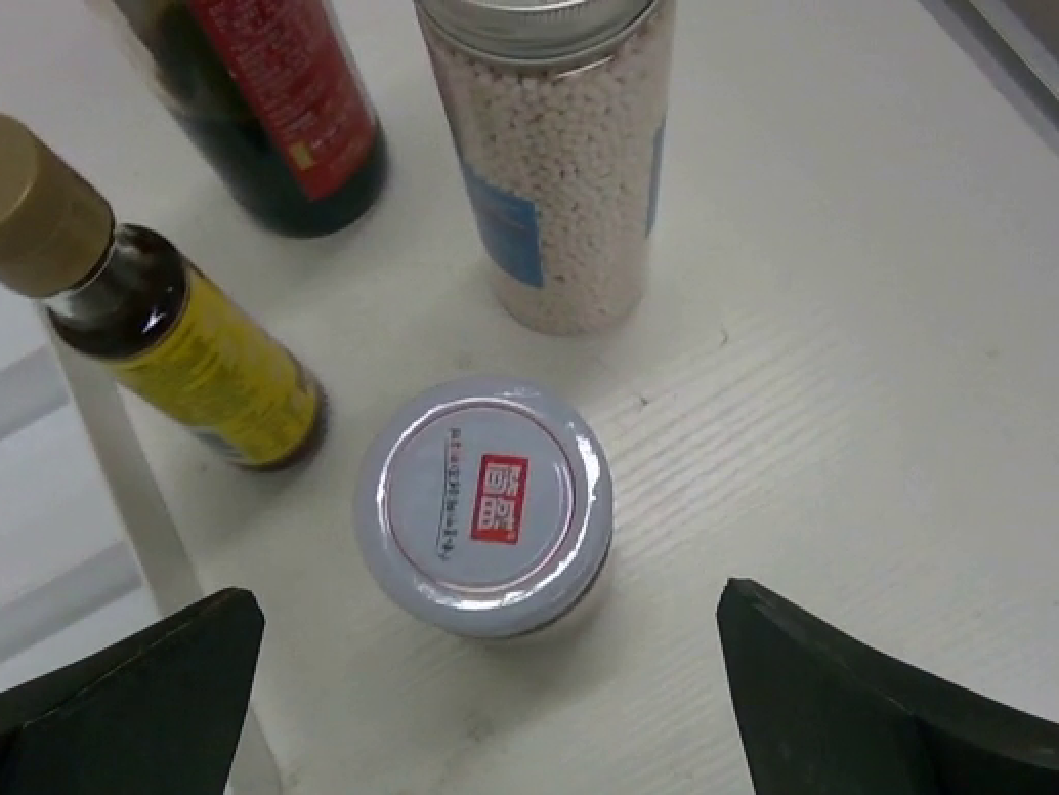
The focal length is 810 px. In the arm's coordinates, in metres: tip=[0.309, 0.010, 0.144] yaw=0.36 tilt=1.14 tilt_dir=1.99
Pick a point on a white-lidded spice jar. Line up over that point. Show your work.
White-lidded spice jar: pixel (484, 500)
Going straight down, the gripper lands at: (512, 623)
Gap right in the image ≈ -0.006 m
Gap up in the image ≈ 0.027 m
Image right, in the arm's axes = (cos(yaw), sin(yaw)) = (cos(0.36), sin(0.36)) = (0.936, 0.352)
Image up, in the arm's axes = (-sin(yaw), cos(yaw)) = (-0.352, 0.936)
Move = gap right × image right + gap up × image up = -0.006 × (0.936, 0.352) + 0.027 × (-0.352, 0.936) = (-0.015, 0.023) m
Goal = tip + move = (0.309, 0.010) + (-0.015, 0.023) = (0.294, 0.033) m
Length of the move = √((-0.015)² + 0.023²) = 0.027 m
Lined up to begin with (within 0.02 m)? 0.027 ≥ 0.02, so no
